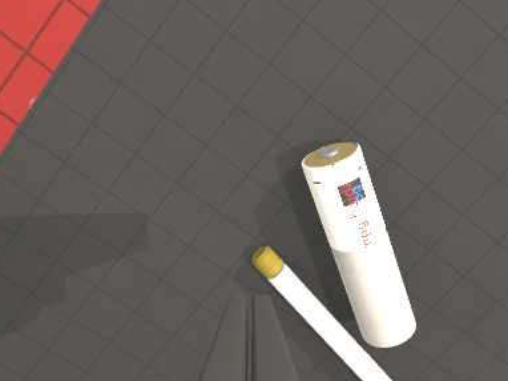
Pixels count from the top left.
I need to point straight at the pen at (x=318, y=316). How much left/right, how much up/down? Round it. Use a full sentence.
Depth aside, aligning with the pen at (x=318, y=316) needs a move of 0.02m right and 0.03m down.
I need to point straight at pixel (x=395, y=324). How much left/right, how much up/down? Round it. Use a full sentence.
Depth aside, aligning with pixel (x=395, y=324) needs a move of 0.05m right and 0.03m down.
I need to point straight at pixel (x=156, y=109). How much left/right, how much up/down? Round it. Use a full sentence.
Depth aside, aligning with pixel (x=156, y=109) needs a move of 0.03m left and 0.04m up.
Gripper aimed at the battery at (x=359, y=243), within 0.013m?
no
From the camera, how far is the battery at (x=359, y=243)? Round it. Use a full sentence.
Looking through the camera, the battery at (x=359, y=243) is about 0.15m away.
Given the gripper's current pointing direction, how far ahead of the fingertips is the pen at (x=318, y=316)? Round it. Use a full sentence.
In the gripper's forward direction, the gap from the tips to the pen at (x=318, y=316) measures 0.05m.
